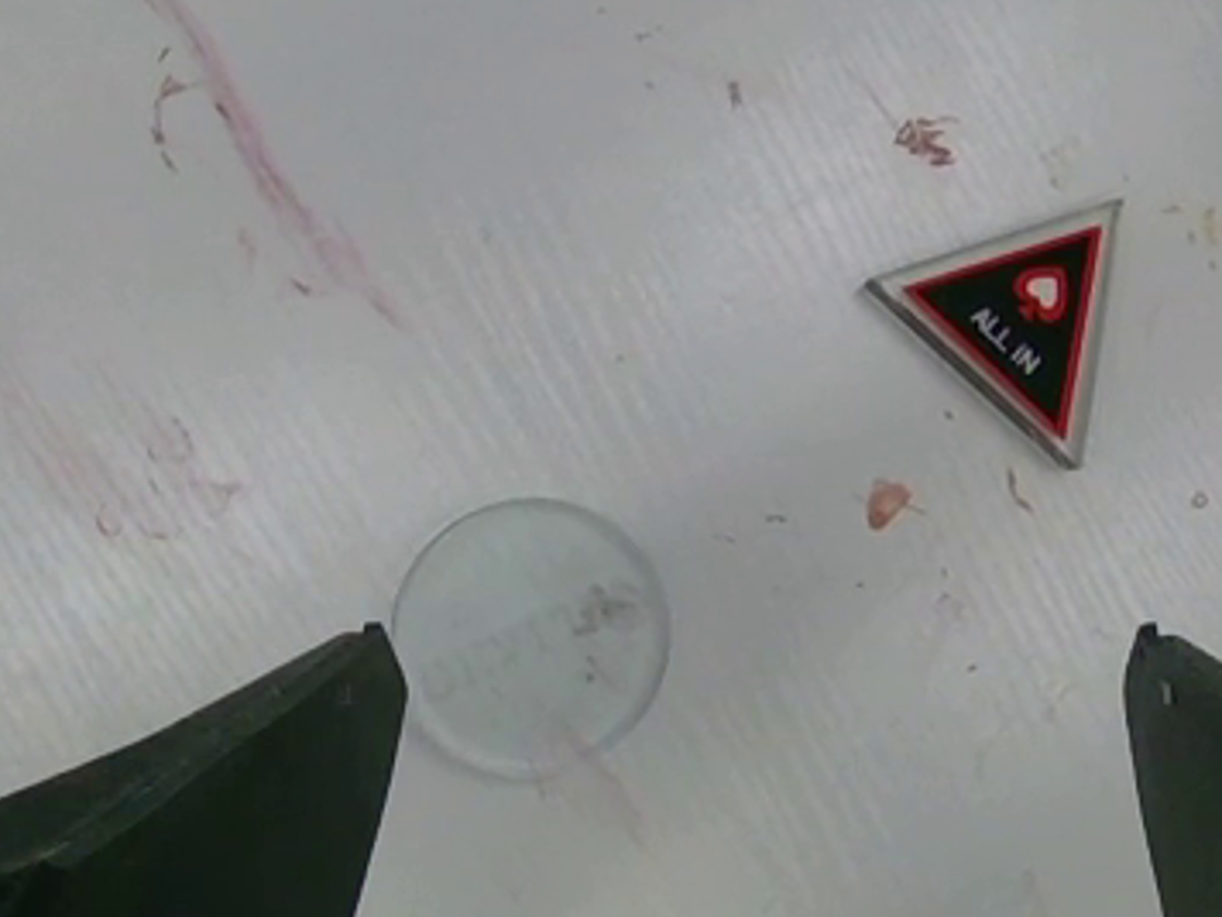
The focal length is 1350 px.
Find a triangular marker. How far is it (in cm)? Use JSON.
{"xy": [1000, 310], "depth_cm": 33.4}
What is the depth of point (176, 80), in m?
0.298
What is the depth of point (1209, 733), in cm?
12.0
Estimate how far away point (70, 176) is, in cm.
29.2
